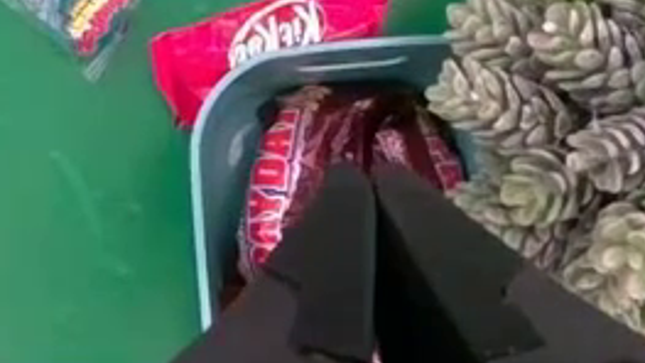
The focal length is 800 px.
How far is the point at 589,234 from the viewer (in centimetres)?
19.4

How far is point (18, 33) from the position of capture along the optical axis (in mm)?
256

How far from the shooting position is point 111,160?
265mm

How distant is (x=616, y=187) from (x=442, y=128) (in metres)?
0.096

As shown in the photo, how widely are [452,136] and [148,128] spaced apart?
4.05 inches

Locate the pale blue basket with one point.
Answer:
(217, 143)

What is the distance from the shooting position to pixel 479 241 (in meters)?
0.082

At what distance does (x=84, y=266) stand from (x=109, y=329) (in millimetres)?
23

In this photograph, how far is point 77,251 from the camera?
0.866 ft

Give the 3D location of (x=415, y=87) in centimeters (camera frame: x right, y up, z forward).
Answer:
(3.1, 3.2, 26.5)

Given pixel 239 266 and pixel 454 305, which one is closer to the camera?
pixel 454 305

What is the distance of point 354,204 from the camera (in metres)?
0.090

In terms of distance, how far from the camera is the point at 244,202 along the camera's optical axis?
254mm

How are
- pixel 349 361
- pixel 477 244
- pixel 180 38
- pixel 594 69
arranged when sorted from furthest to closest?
1. pixel 180 38
2. pixel 594 69
3. pixel 477 244
4. pixel 349 361

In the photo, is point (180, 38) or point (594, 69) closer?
point (594, 69)

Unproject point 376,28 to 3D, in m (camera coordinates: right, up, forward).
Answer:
(0.018, 0.051, 0.261)

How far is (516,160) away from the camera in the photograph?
19.4cm
